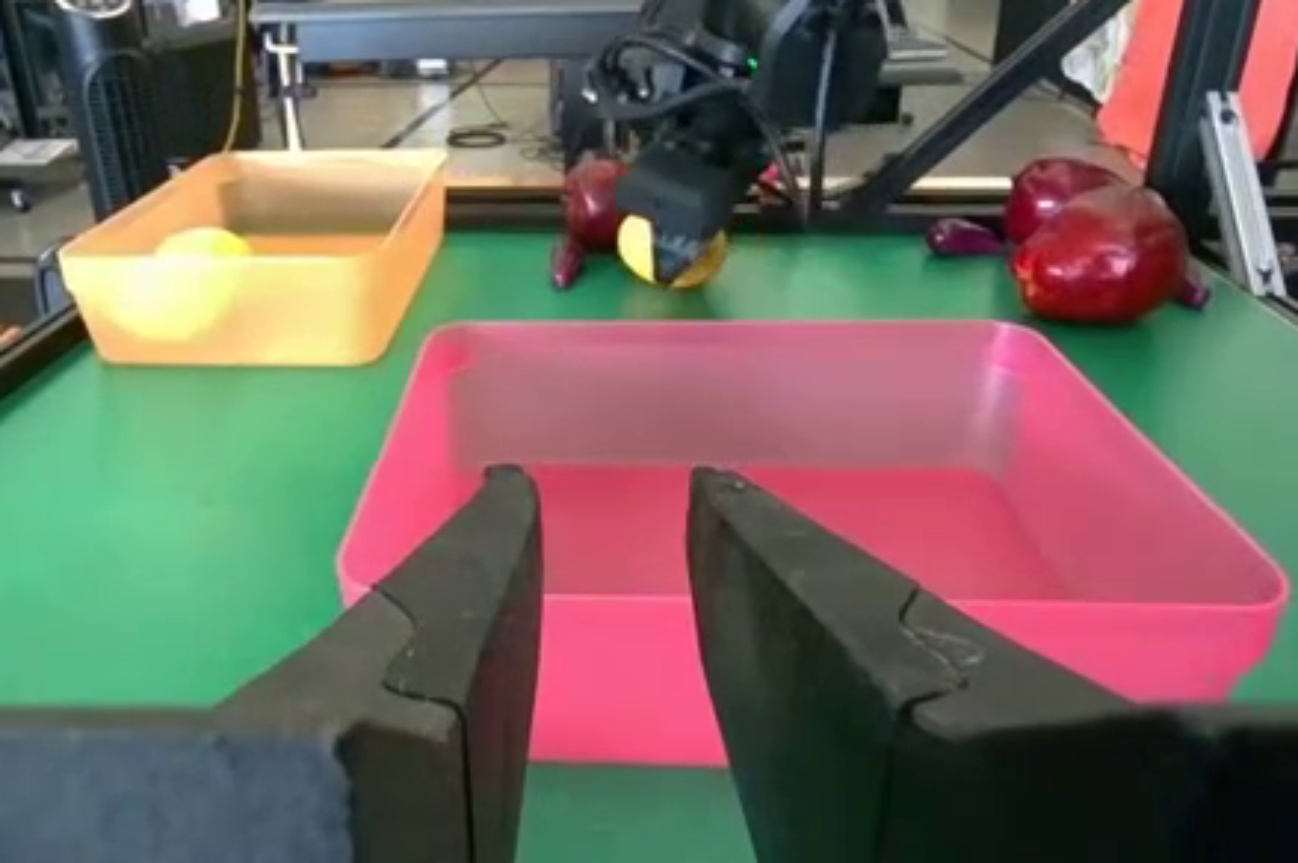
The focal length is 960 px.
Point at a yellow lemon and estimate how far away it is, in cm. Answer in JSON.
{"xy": [181, 282], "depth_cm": 51.7}
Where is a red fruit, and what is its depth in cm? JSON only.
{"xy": [1101, 267], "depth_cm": 54.7}
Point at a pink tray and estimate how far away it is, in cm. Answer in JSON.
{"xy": [929, 432], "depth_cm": 42.0}
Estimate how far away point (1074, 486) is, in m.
0.343
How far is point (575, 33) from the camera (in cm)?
109.6
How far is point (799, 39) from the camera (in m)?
0.428
